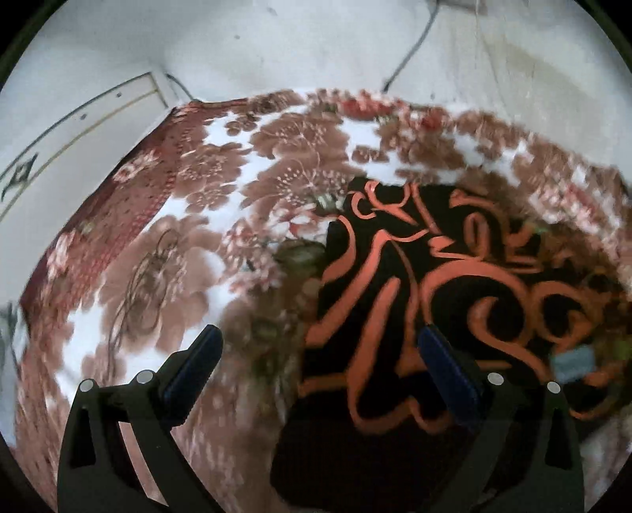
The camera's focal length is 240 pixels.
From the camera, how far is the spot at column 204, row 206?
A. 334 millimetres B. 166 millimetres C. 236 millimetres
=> A
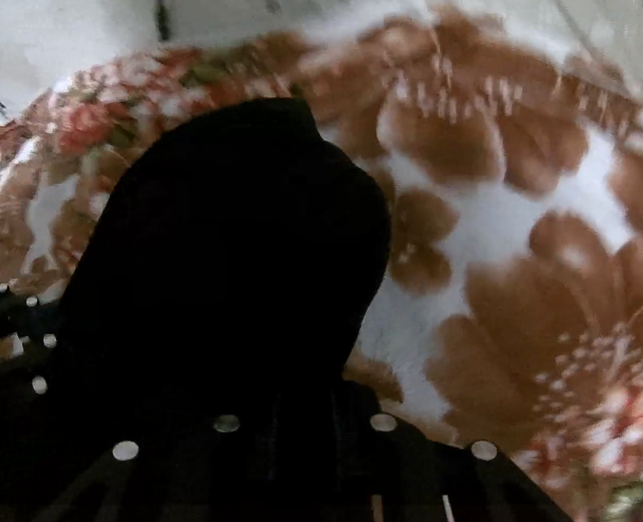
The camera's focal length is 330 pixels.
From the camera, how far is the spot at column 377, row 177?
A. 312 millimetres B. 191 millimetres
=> B
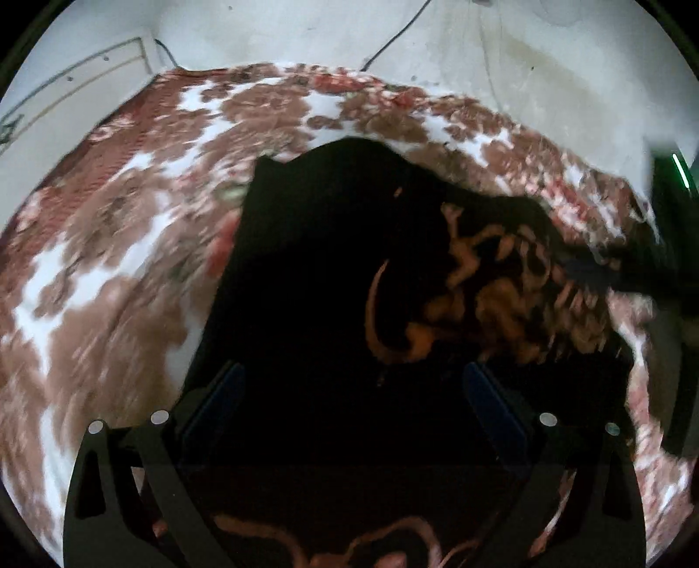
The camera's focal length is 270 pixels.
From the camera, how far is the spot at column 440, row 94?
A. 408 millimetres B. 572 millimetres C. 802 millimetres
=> B
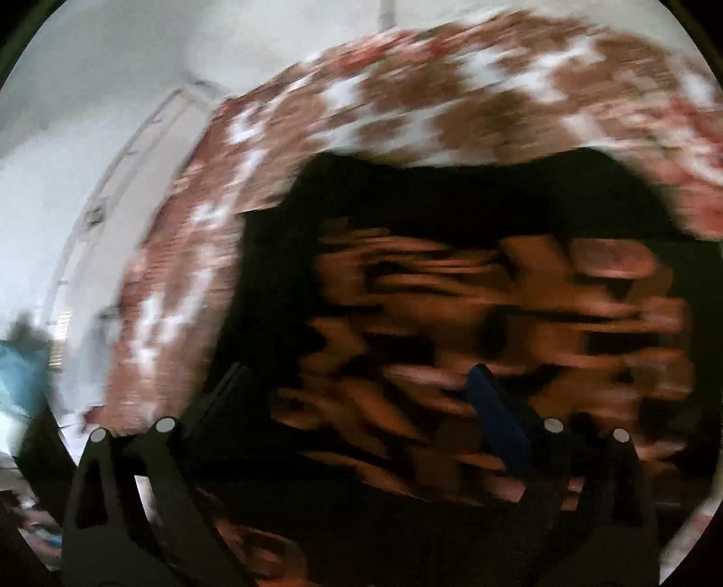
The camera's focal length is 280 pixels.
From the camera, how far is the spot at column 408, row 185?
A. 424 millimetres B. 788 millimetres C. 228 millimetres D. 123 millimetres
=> C
